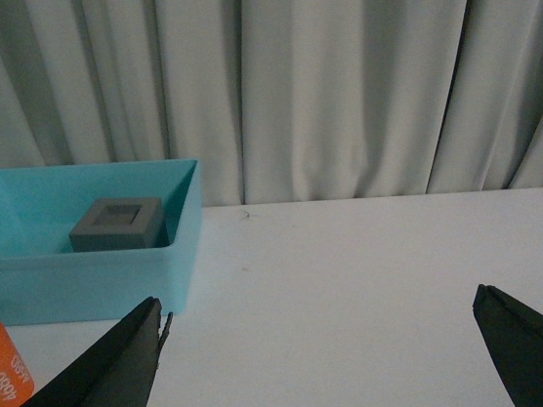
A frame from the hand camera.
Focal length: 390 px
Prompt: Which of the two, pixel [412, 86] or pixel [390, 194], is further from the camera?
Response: pixel [390, 194]

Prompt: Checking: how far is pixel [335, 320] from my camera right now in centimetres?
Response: 44.6

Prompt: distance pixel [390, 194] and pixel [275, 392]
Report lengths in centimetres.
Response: 44.2

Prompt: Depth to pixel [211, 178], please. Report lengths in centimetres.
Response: 65.5

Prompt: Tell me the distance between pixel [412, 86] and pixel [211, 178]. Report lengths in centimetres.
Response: 34.5

